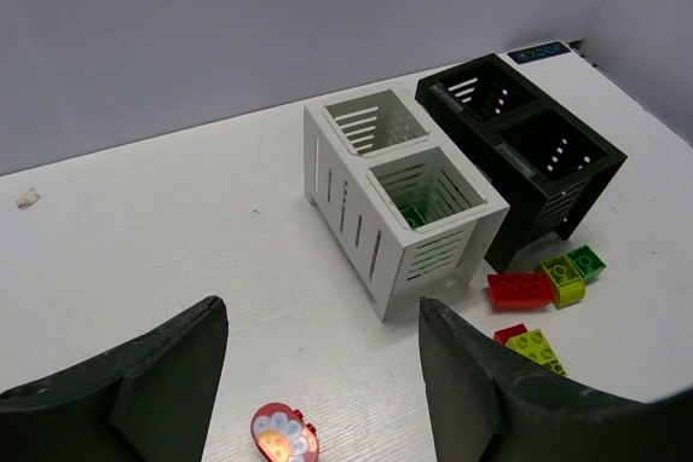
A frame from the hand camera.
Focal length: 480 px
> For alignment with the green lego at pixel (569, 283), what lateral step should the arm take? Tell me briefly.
Looks like 24.2 centimeters right.
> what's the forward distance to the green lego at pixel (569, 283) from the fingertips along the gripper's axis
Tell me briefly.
20.6 centimeters from the fingertips.
